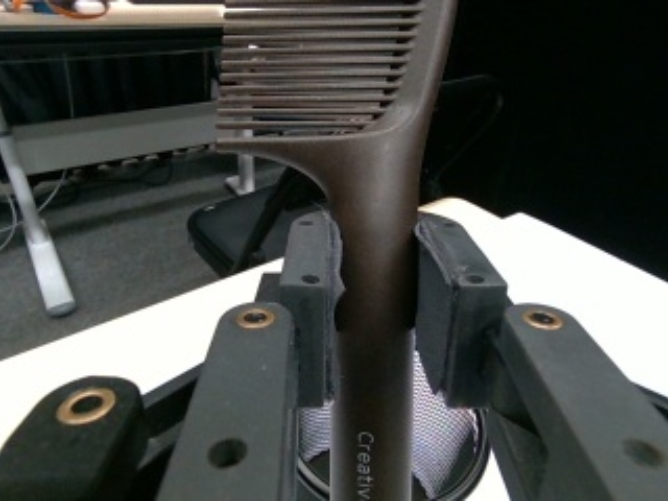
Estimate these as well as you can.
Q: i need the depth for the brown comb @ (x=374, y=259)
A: Depth: 0.10 metres.
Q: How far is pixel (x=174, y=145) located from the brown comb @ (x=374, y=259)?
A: Roughly 1.62 metres in a straight line.
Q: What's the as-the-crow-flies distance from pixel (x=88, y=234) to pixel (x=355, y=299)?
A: 1.65 metres
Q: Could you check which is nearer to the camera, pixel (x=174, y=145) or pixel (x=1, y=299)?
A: It's pixel (x=1, y=299).
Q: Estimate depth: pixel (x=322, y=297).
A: Depth: 0.08 metres.
